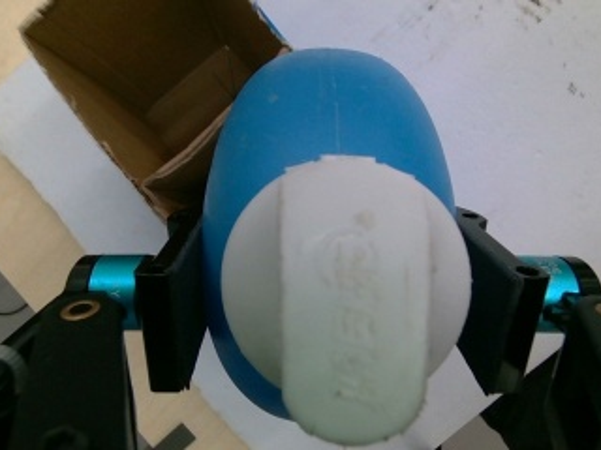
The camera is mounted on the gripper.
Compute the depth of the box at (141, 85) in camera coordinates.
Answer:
317 millimetres
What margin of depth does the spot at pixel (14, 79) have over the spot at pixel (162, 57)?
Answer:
61 millimetres
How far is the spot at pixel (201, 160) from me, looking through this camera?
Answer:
217 millimetres
